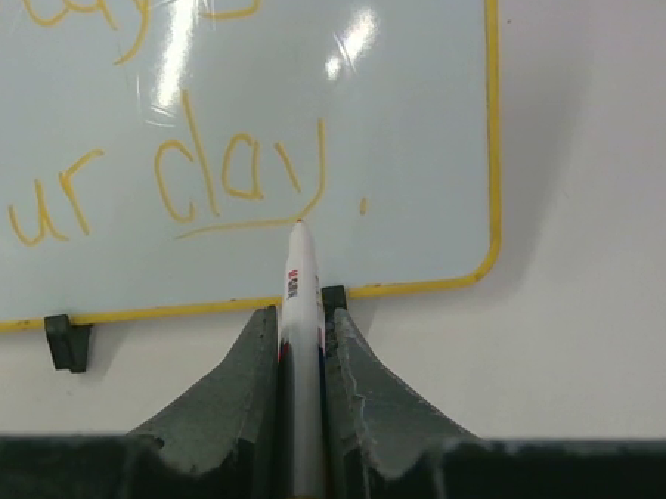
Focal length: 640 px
**I'd like the distance from the camera to the surface at (595, 171). Give it in cm.**
45.4cm.

**As seen in the photo, which lies farther from the camera: the surface at (284, 465) or the surface at (505, 452)?**
The surface at (284, 465).

**From the camera, how far is the surface at (120, 37), in cm?**
31.8cm.

**The surface at (201, 256) from the surface at (180, 155), distance, in cm?**
5.7cm.

**What is the depth value of the surface at (180, 155), in cm?**
33.8cm.

**what's the real distance the surface at (505, 452) to the surface at (127, 33)
Give it in cm.**
32.8cm.

**Find the distance between the surface at (127, 33) and the camera. Give it in cm.**
31.8cm.

